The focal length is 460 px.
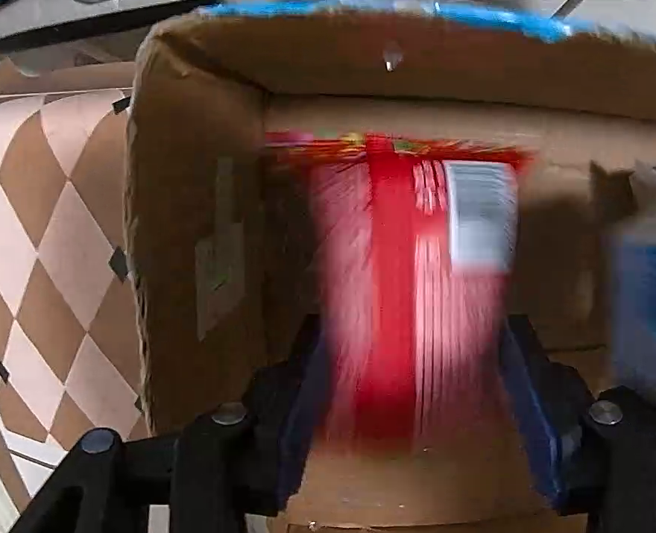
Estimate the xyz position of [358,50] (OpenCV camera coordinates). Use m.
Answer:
(0.006, -0.050, 0.097)

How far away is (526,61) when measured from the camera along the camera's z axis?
0.308 feet

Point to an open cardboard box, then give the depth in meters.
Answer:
(200,144), 0.120 meters

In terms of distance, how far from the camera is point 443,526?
9.27 inches

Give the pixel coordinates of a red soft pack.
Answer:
[408,286]

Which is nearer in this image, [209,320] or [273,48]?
[273,48]

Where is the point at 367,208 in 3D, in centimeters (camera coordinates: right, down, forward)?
(1.0, -1.5, 12.1)

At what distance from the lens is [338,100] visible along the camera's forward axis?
176 mm

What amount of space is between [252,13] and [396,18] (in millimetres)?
27

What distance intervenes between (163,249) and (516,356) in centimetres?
8.8

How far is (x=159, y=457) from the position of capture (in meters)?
0.079

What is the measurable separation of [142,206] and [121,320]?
154 millimetres

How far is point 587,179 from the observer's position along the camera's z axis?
17.8cm

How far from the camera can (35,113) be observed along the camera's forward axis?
0.201 metres

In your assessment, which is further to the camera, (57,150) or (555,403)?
(57,150)

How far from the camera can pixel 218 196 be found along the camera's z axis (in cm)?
14.0

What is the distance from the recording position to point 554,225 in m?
0.185

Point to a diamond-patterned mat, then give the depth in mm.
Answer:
(29, 235), 219 mm

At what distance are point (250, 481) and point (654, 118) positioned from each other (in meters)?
0.201

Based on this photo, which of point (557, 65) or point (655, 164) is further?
point (655, 164)
